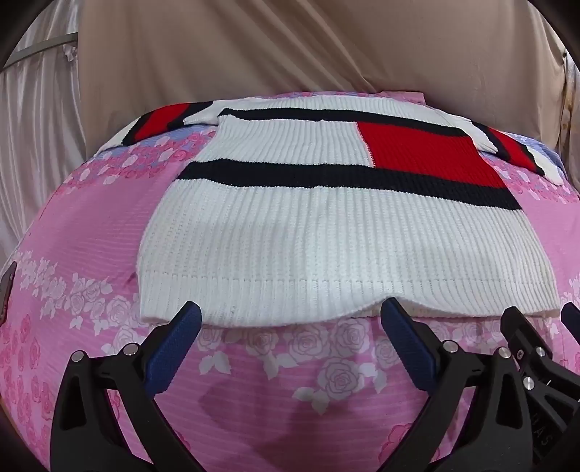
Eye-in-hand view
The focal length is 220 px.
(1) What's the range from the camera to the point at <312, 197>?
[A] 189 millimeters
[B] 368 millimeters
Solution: [A]
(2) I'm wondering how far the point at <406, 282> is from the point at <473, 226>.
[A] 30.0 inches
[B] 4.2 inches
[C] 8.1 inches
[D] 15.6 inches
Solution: [B]
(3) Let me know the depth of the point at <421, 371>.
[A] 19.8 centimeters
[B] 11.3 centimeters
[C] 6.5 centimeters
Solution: [C]
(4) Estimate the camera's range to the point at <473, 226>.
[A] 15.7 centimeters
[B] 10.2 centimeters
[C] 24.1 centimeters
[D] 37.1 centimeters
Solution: [A]
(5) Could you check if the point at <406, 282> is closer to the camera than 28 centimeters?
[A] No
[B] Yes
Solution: [B]
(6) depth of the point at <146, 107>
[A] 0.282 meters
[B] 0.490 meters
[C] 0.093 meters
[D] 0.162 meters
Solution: [B]
